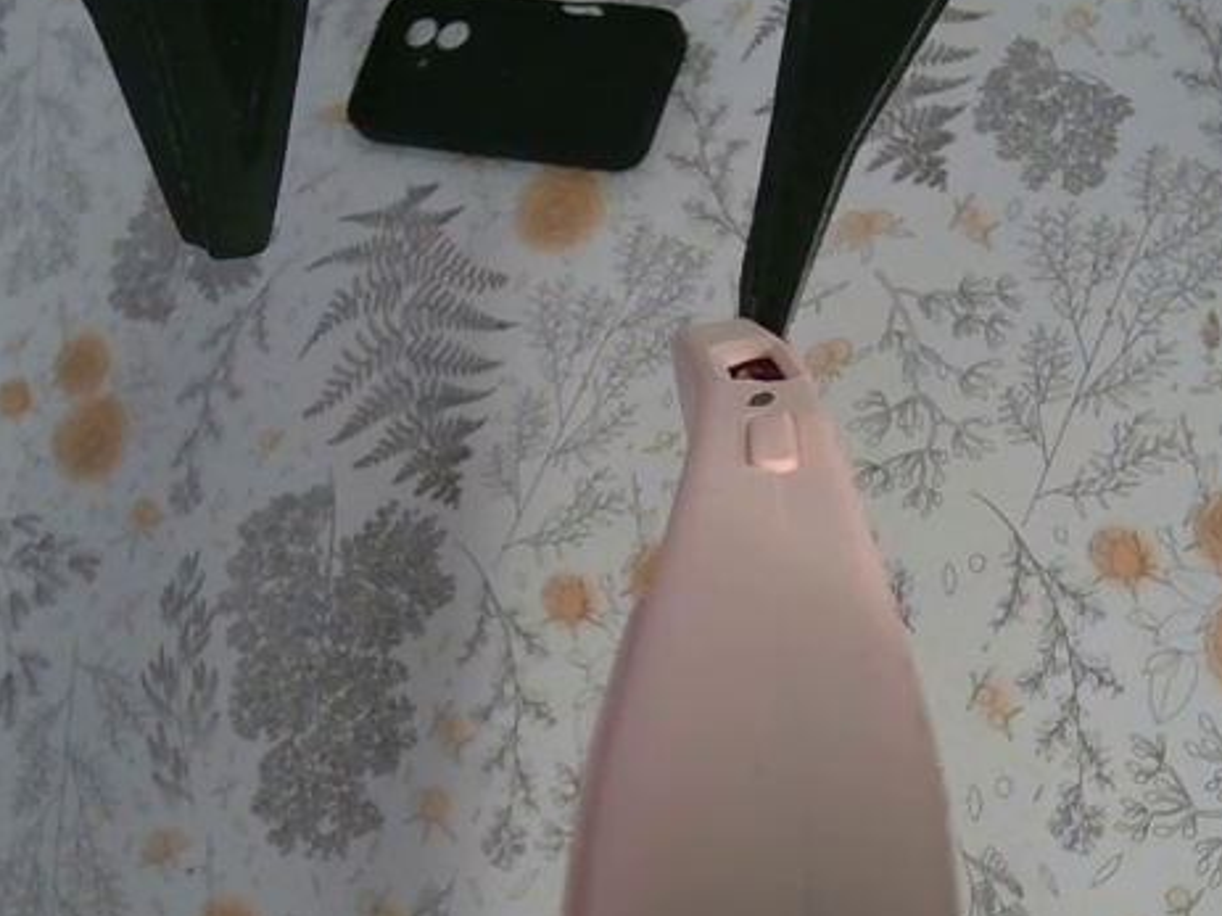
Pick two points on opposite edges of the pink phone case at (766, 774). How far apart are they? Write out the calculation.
Physical span ≈ 2.1 cm
Edges: (587, 774), (940, 774)
Span in pixels = 940 - 587 = 353 px
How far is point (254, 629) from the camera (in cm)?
46.9
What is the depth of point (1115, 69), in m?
0.45
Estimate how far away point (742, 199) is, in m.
0.47
